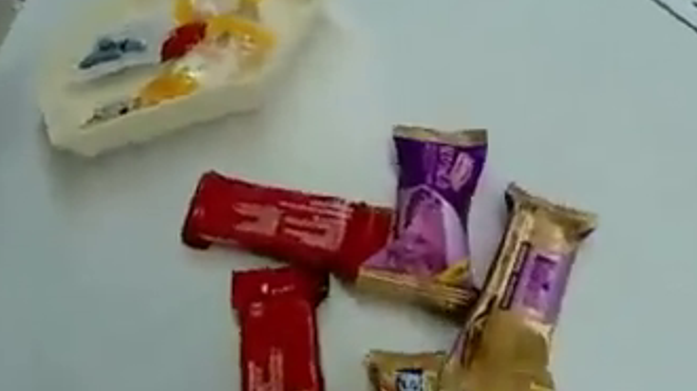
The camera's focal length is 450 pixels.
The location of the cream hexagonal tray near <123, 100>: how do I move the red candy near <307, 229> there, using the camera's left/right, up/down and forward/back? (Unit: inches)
left by 5.0 inches / up by 2.8 inches / forward by 2.2 inches
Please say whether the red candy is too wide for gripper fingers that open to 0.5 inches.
yes
